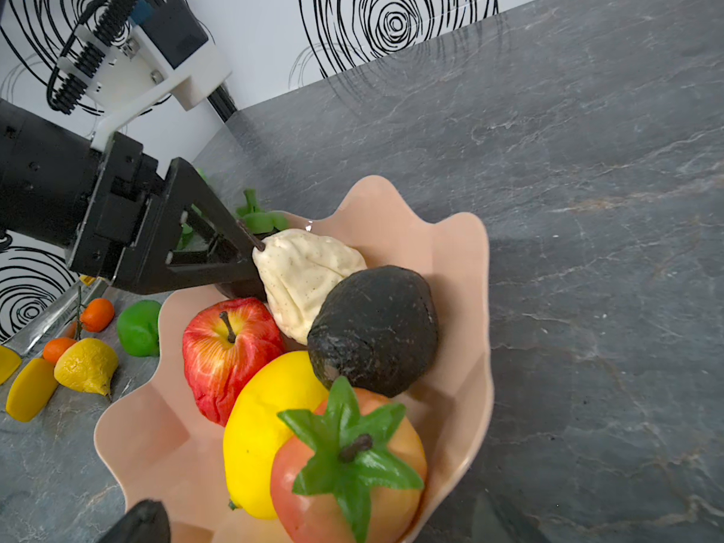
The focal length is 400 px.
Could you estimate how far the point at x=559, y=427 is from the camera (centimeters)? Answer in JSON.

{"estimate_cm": 19.5}

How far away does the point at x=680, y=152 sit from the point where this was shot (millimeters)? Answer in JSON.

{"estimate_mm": 267}

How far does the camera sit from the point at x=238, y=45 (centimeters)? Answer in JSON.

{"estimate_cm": 78.6}

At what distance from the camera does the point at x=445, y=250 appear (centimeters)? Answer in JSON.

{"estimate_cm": 22.4}

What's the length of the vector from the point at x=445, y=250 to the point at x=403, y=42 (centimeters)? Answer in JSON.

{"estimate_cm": 52.6}

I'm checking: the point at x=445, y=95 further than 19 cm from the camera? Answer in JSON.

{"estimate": true}

